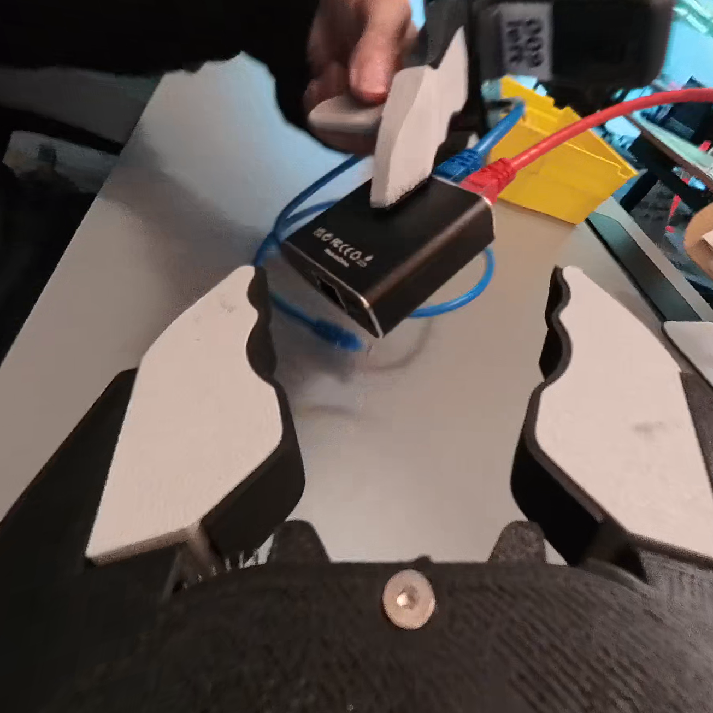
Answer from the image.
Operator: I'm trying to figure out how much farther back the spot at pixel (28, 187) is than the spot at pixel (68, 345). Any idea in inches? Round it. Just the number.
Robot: 5
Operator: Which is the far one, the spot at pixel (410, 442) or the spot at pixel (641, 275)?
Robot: spot at pixel (641, 275)
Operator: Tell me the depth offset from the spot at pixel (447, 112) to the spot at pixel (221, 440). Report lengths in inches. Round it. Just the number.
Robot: -3
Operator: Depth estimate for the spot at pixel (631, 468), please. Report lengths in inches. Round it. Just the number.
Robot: 3
